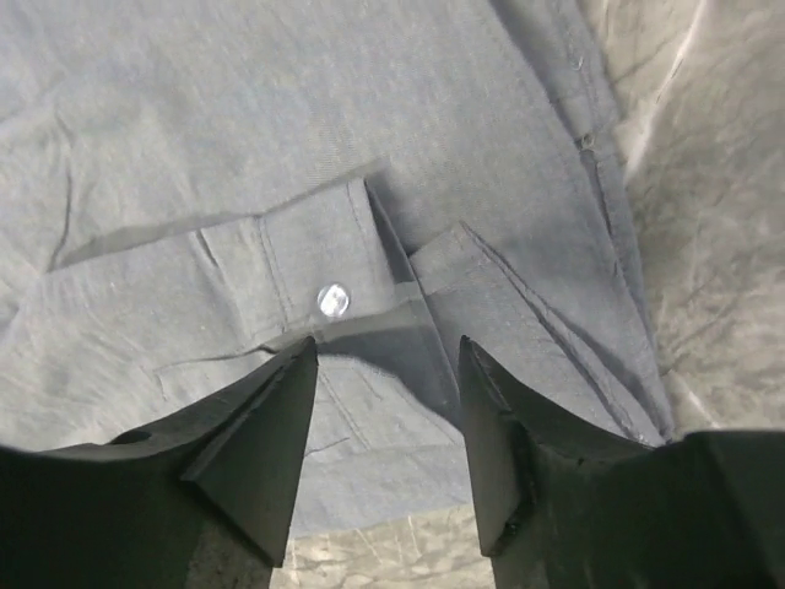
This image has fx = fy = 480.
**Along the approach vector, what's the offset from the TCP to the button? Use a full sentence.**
Depth-wise, along the approach, the button lies in front of the fingers by 4.5 cm.

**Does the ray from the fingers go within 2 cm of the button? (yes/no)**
No.

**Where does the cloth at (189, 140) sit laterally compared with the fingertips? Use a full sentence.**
Centering the tool tip on the cloth at (189, 140) calls for a sideways translation of 8.4 cm to the left.

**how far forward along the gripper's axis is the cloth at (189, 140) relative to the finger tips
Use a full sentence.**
The fingertips would come level with the cloth at (189, 140) after a forward move of 9.4 cm.

